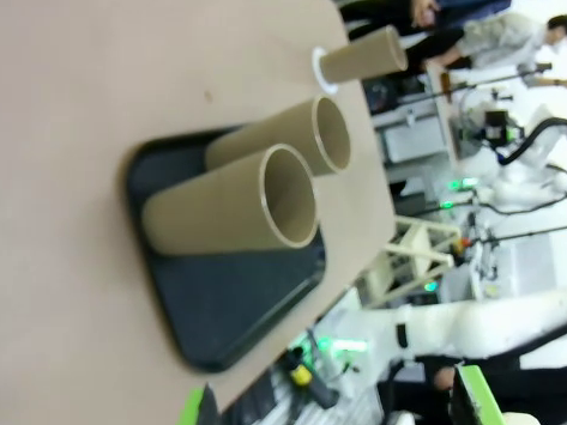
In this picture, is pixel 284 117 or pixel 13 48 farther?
pixel 284 117

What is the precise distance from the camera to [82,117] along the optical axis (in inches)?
14.87

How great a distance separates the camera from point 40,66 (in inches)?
13.48

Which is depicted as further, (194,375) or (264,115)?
(264,115)

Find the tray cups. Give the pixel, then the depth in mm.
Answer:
(234, 204), 342 mm

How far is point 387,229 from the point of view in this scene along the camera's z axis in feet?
3.260

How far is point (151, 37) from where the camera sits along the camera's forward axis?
0.466 metres

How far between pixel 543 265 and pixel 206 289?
9.122 feet

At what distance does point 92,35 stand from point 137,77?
0.070 m

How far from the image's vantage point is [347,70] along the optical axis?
79.4 cm

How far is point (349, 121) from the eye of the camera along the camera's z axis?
3.001ft

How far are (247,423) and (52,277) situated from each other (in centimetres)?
48.6

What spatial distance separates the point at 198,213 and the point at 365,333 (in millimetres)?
680

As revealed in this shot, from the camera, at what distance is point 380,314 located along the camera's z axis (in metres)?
0.945

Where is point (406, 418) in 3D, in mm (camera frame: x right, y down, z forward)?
(355, 598, 1133)

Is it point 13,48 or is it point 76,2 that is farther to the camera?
point 76,2

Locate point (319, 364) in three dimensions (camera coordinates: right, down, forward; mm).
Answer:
(74, 320, 876)

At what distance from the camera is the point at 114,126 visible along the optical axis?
0.410 metres
